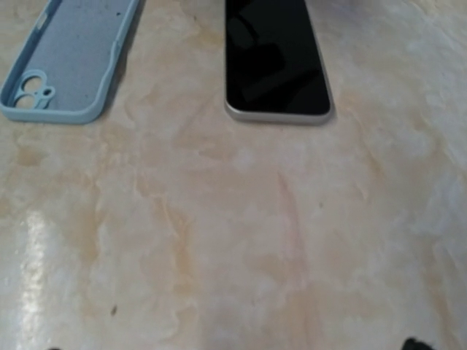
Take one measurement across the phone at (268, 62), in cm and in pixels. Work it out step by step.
Physical size: about 7.1 cm
Opposite edges: (225, 62), (321, 62)
Size in pixels = 321 - 225 = 96 px
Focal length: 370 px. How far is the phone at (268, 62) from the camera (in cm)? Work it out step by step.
Distance from the camera = focal length * physical size / size in pixels = 370 * 7.1 / 96 = 27.4 cm
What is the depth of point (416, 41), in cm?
30.0
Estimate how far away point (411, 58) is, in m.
0.29
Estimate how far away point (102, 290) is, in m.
0.18
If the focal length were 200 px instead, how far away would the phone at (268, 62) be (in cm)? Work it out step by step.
Distance from the camera = focal length * physical size / size in pixels = 200 * 7.1 / 96 = 14.8 cm
